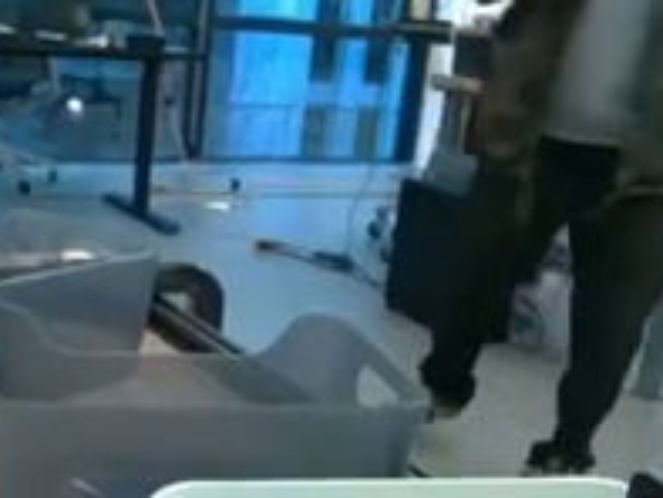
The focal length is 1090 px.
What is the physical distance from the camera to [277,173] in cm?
468.8

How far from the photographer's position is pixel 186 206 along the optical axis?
4.31m

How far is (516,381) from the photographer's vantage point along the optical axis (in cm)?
304.3

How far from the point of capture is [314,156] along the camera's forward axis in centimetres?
474.2

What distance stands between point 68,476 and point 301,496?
0.11m

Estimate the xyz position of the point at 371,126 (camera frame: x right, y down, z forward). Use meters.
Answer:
(0.154, -0.514, 4.810)

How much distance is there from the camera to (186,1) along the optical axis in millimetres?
4289

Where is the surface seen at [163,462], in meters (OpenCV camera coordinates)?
(-0.069, 0.087, 0.437)

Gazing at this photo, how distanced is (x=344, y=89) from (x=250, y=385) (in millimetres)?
4192

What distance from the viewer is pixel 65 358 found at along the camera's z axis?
1.775 feet

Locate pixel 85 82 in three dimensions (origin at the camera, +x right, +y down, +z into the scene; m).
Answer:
(-0.934, -0.626, 4.132)

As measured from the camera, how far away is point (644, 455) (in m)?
2.64

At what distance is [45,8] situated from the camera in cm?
368.2

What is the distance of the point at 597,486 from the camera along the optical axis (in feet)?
1.37
